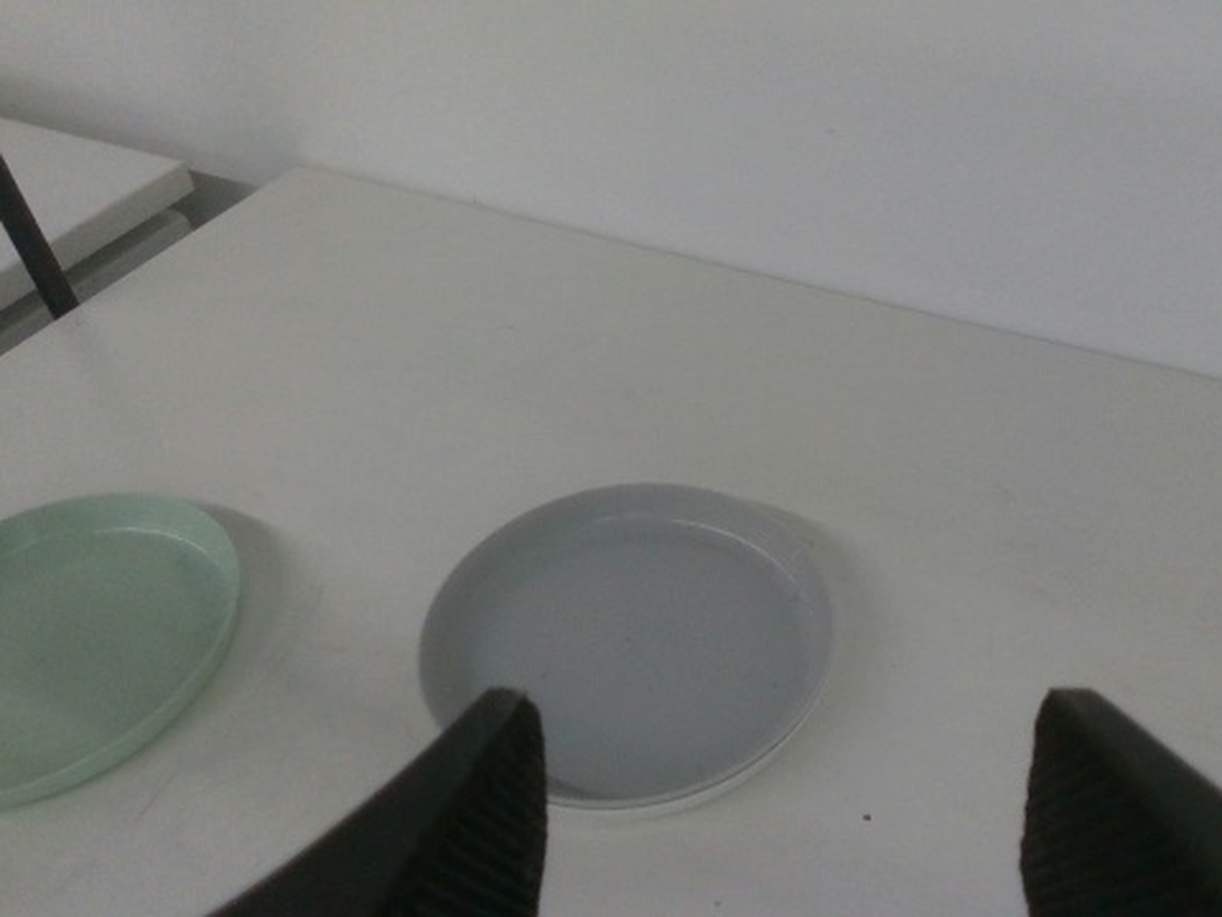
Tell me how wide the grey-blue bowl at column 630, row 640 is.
Looks like 18.3 centimetres.
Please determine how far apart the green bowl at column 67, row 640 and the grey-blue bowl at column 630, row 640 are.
Roughly 27.8 centimetres.
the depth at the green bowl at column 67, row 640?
About 56.3 centimetres.
